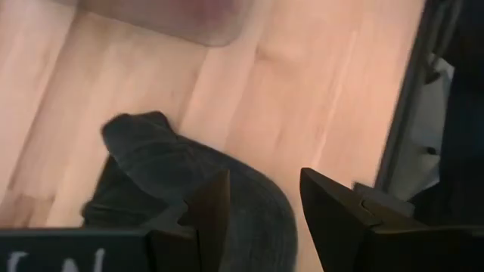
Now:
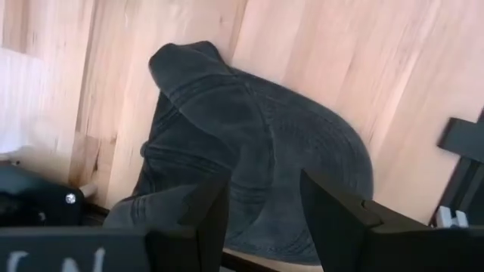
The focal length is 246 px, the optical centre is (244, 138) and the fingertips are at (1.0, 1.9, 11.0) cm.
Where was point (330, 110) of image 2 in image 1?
[264, 176]
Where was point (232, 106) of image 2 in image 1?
[176, 170]
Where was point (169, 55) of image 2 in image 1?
[121, 123]
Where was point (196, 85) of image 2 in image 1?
[144, 151]
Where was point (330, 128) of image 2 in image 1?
[262, 191]
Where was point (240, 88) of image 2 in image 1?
[184, 155]
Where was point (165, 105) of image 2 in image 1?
[113, 168]
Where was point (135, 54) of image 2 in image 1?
[86, 121]
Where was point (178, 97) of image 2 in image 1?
[126, 161]
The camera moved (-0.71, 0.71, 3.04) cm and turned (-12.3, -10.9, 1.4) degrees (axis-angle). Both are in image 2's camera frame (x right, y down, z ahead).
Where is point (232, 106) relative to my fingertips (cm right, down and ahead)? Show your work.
Match in image 1: (176, 170)
Lens distortion: small, but there's too little parallax to triangulate reliably
Estimated depth ≈ 18.2 cm
Right of the camera = (x − centre x) × depth / focal length = (232 − 244) × 18.2 / 246 = -0.9 cm
Down from the camera = (y − centre y) × depth / focal length = (106 − 138) × 18.2 / 246 = -2.4 cm
Offset = (right, down, depth) − fingertips = (-0.9, -2.4, 18.2) − (1.0, 1.9, 11.0) = (-1.9, -4.3, 7.2) cm
Between the fingers? no
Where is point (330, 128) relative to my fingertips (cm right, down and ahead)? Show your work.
Match in image 1: (262, 191)
Lens distortion: small
With the camera's turn undone = (262, 191) rotated by (12.3, 10.9, -1.4) degrees = (310, 137)
Shift in x = 310 − 330 = -20 px
Pixels from centre = 310 − 244 = 66 px
Depth = (focal length × move right − pixels from centre × move ahead) / shift = (246 × (-0.71) − 66 × 3.04) / (-20) = (-174.66 − 200.64) / (-20) = -375.3 / (-20) = 18.8 cm
Right of the camera = (x − centre x) × depth / focal length = (330 − 244) × 18.8 / 246 = 6.6 cm
Down from the camera = (y − centre y) × depth / focal length = (128 − 138) × 18.8 / 246 = -0.8 cm
Offset = (right, down, depth) − fingertips = (6.6, -0.8, 18.8) − (1.0, 1.9, 11.0) = (5.6, -2.7, 7.8) cm
Between the fingers? no
